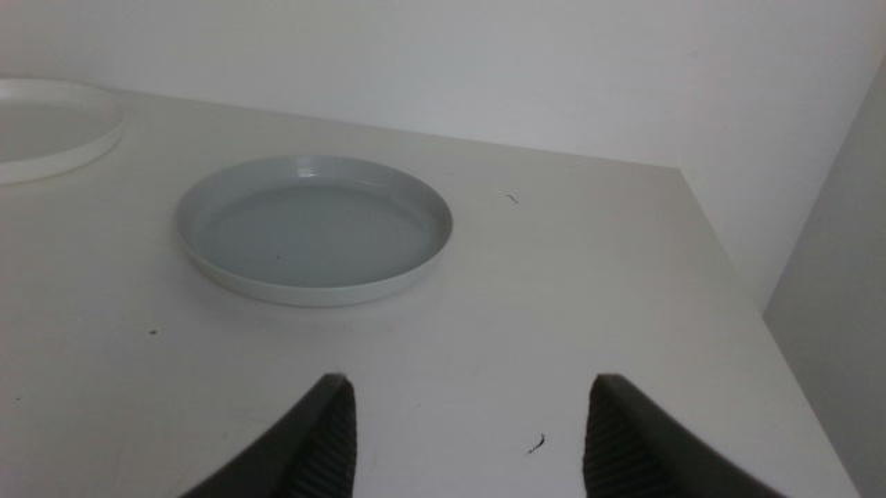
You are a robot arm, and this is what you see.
how much further does the gripper need to advance to be level with the grey bowl at pixel (316, 224)
Measure in centimetres. Format: JSON

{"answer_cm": 32.9}

Q: lateral offset of the grey bowl at pixel (316, 224) from the end effector's fingertips. Measure in centimetres. Format: JSON Use signs: + is right.

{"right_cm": -10.0}

